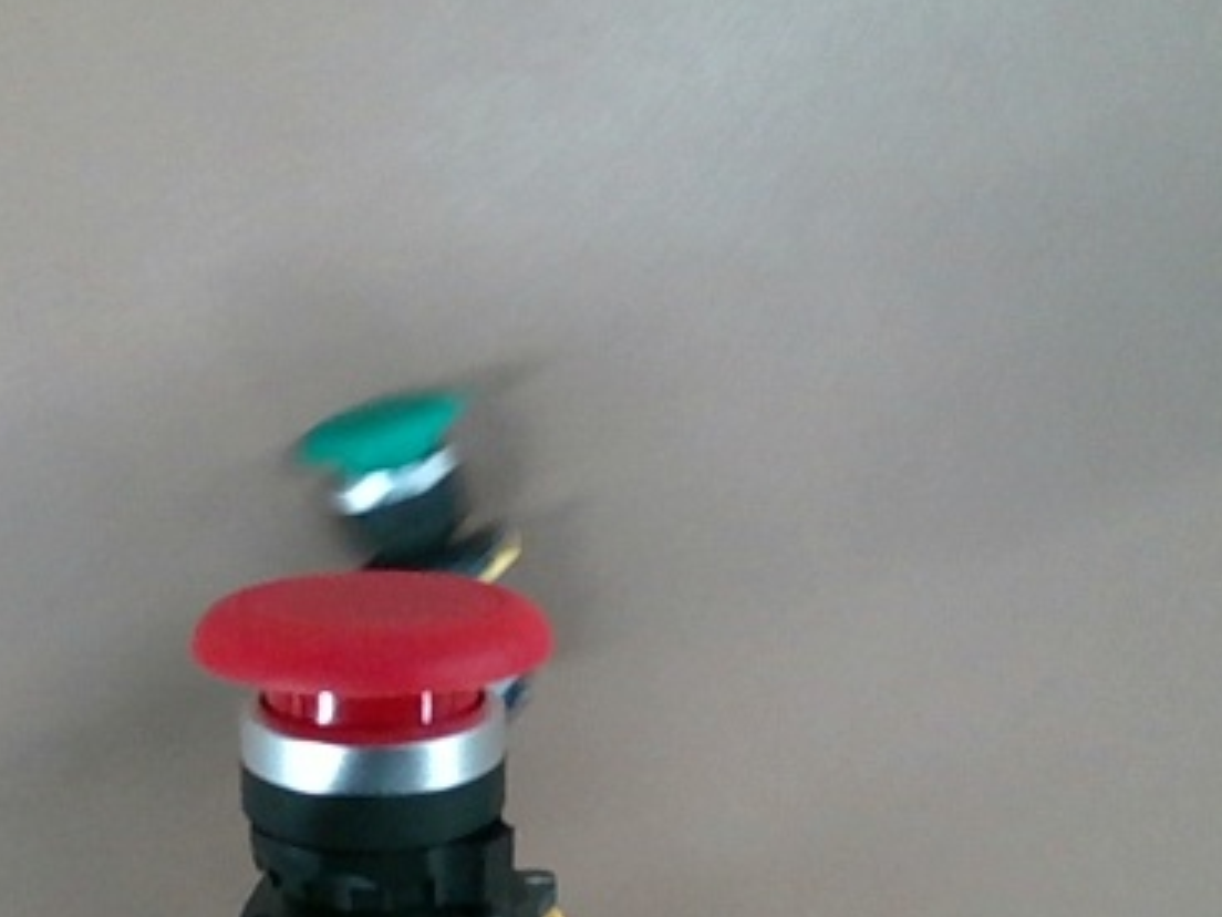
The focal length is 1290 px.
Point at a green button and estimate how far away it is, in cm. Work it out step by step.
Location: (380, 436)
Endpoints: (300, 455), (461, 414)
Size in the image = sqrt((461 - 300)^2 + (455 - 414)^2) = 166 px
Physical size: about 3.9 cm
Depth = focal length * physical size / size in the image = 1290 * 3.9 / 166 = 30.3 cm
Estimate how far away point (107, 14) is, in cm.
30.2
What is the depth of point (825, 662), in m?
0.337
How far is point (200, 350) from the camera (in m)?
0.322
